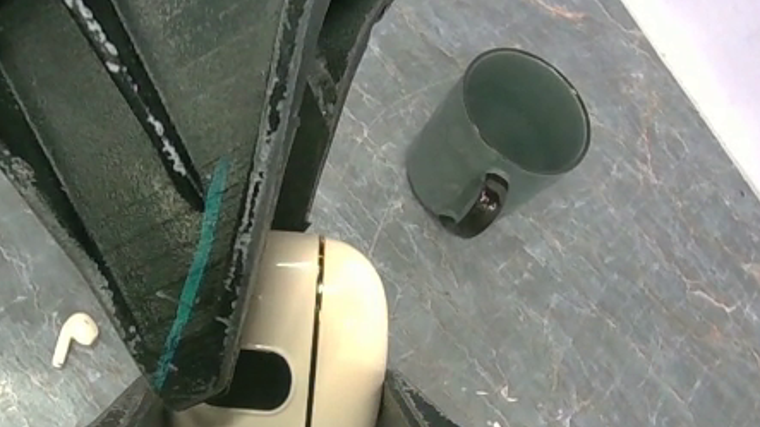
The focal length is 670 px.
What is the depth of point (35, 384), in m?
0.355
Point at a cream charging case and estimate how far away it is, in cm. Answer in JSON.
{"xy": [294, 422], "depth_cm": 13.0}
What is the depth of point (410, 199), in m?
0.467
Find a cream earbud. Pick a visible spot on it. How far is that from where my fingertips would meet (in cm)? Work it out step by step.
Where the fingertips would meet: at (276, 390), depth ≈ 14.9 cm
Cream earbud: at (79, 328), depth ≈ 36.5 cm
Forward = object depth - fingertip depth = 36.5 - 14.9 = 21.6 cm
Right of the fingertips ≈ -11.0 cm
Down from the fingertips ≈ -0.3 cm
Distance = √(forward² + right² + down²) = √(21.6² + (-11.0)² + (-0.3)²) = 24.2 cm
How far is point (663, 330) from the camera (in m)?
0.491
